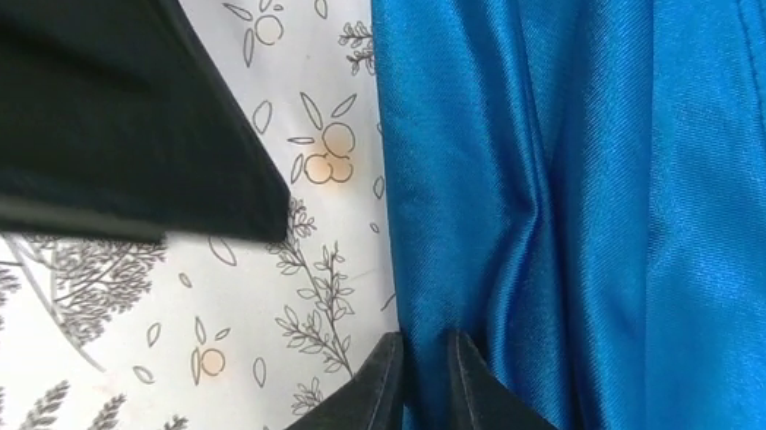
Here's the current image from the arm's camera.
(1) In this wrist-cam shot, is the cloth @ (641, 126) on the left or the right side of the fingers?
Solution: Right.
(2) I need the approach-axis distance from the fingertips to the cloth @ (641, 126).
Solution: Around 3 cm.
